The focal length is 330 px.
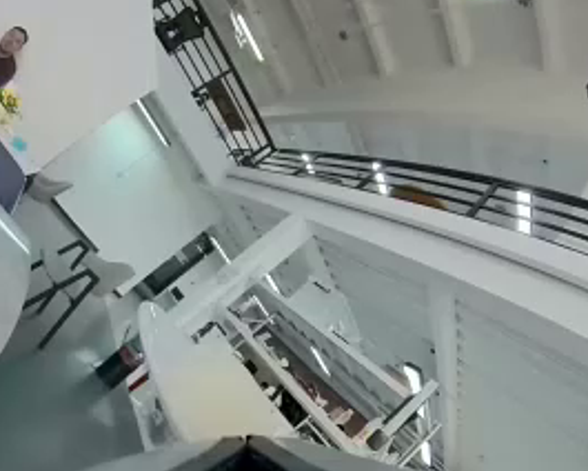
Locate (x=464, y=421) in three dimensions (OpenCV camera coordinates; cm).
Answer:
(210.4, 213.6, 352.3)

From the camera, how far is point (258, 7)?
21.417ft

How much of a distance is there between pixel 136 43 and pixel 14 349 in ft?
9.885

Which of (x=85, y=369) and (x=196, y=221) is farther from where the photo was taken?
(x=196, y=221)

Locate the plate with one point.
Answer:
(196,381)

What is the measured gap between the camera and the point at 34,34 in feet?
7.435

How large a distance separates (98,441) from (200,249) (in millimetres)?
3927

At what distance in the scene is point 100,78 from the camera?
9.239ft

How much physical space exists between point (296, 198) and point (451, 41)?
3624 mm

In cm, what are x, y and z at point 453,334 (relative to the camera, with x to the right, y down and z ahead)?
(146.5, 86.2, 288.8)

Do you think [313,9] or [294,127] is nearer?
[313,9]

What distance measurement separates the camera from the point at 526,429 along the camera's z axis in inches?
105.66

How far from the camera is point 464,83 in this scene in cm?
478.8

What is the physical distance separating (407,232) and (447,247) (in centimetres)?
37.6

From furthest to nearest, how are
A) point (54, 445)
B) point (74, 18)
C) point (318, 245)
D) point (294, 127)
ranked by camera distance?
1. point (294, 127)
2. point (318, 245)
3. point (74, 18)
4. point (54, 445)

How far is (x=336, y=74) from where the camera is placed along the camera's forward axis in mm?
6717

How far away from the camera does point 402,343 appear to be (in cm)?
382.6

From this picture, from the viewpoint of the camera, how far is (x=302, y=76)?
7130 millimetres
